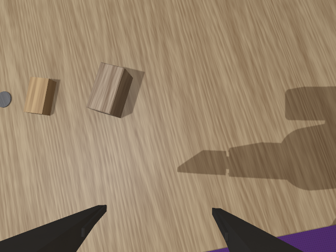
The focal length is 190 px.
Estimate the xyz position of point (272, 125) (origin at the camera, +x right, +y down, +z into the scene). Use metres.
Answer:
(0.136, 0.000, 0.240)

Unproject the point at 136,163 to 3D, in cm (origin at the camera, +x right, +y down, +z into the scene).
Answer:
(-4.3, 5.2, 25.7)

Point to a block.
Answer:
[110, 89]

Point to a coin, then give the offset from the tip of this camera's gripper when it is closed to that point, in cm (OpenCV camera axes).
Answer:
[4, 99], offset (-24.9, -10.8, 14.4)

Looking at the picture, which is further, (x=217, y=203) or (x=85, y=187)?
(x=85, y=187)

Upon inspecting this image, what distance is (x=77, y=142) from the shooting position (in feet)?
0.889

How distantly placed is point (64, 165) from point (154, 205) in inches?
5.64

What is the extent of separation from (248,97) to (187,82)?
8.5 centimetres

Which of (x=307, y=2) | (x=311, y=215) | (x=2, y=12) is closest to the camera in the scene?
(x=311, y=215)

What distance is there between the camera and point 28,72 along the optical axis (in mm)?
293

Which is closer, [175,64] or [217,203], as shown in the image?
[217,203]

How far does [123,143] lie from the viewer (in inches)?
10.33

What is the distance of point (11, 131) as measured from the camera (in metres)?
0.286

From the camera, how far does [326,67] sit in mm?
240

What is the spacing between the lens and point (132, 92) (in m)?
0.268

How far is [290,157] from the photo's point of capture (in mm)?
234

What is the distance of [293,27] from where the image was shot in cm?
25.0

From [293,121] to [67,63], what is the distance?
33.2cm

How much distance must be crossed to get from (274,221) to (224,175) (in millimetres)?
79
